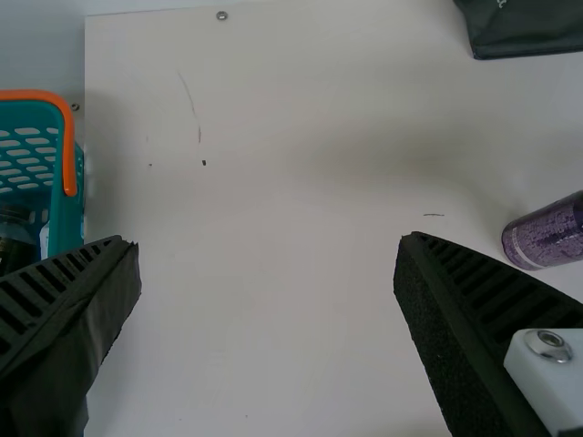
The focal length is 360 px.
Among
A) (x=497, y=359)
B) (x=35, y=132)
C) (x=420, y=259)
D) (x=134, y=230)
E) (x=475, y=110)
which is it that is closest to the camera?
(x=497, y=359)

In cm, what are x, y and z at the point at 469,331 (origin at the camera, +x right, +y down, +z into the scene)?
(3.8, 2.5, 7.5)

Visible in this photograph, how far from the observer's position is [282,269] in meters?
0.360

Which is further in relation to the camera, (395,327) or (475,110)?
(475,110)

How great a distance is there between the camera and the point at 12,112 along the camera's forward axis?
36.6cm

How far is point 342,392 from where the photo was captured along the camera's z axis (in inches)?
12.89

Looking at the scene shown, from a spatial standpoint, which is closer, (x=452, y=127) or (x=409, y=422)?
(x=409, y=422)

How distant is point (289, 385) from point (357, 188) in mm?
211

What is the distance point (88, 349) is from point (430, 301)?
0.083m

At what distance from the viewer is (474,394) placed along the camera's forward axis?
0.221ft

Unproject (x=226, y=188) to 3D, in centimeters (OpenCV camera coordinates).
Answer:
(-7.0, -2.7, 38.3)

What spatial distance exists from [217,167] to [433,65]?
303 mm

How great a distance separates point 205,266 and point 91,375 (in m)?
0.275

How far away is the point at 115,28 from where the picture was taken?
1.433 feet

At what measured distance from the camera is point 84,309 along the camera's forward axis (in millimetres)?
81

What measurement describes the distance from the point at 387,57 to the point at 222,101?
0.216 meters

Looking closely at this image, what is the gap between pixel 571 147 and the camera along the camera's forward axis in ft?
1.391

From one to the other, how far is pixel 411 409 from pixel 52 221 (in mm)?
360

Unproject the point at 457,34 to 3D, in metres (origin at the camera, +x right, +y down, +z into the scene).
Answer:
(0.221, -0.238, 0.468)

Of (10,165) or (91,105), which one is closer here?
(91,105)

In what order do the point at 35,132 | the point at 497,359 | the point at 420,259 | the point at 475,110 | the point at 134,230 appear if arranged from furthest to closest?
the point at 475,110 > the point at 35,132 > the point at 134,230 > the point at 420,259 > the point at 497,359

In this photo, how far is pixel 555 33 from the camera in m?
0.436

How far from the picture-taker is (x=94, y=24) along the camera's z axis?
17.19 inches
